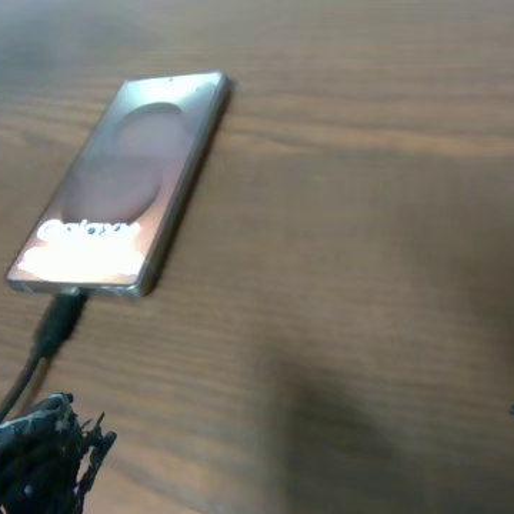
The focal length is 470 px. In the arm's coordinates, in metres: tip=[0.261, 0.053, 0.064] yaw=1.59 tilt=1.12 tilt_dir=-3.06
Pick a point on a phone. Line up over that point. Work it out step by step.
Phone: at (94, 249)
Spot straight below the gripper: (325, 498)
Offset right in the picture ≈ -0.103 m
Offset up in the picture ≈ 0.105 m
Picture right, in the arm's axes = (cos(yaw), sin(yaw)) = (cos(1.59), sin(1.59)) = (-0.019, 1.000)
Picture up, in the arm's axes = (-sin(yaw), cos(yaw)) = (-1.000, -0.019)
Move = offset right × picture right + offset up × picture up = -0.103 × (-0.019, 1.000) + 0.105 × (-1.000, -0.019) = (-0.103, -0.105) m
New position = tip + move = (0.261, 0.053) + (-0.103, -0.105) = (0.158, -0.052) m
Distance to move = √((-0.103)² + (-0.105)²) = 0.147 m
Lined up already (within 0.02 m)? 0.147 ≥ 0.02, so no
